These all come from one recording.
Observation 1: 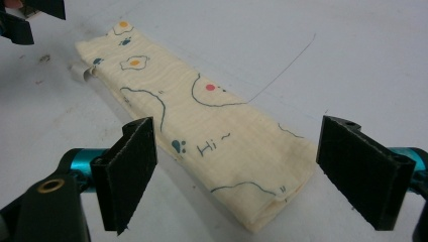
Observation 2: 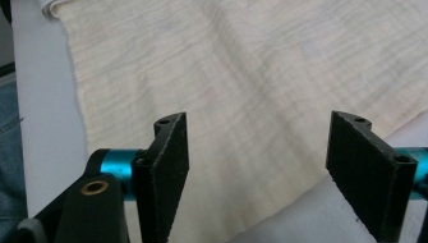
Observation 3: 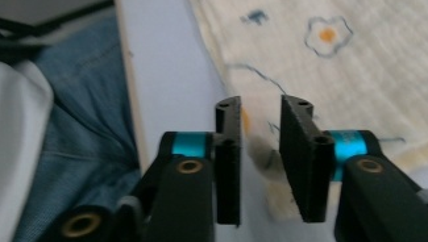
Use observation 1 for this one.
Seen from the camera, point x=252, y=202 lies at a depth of 12.0 cm.
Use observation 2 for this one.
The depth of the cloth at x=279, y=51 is 18.0 cm.
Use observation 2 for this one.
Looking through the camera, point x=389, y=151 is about 7.0 cm away.
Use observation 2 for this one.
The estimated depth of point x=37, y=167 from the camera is 16.6 cm.
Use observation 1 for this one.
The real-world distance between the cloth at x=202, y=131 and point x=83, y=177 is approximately 9.7 cm.
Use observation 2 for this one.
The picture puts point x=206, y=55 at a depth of 19.2 cm.
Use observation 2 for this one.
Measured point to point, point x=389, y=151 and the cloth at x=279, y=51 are 12.2 cm apart.
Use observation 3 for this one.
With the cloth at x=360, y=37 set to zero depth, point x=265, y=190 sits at -2.6 cm.
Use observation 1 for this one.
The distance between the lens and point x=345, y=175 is 8.4 cm.
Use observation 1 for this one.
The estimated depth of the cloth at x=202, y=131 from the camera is 15.9 cm.
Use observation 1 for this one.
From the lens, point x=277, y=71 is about 20.9 cm away.
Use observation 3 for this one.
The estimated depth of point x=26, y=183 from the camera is 24.3 cm.
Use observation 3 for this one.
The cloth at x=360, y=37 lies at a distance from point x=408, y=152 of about 7.1 cm.
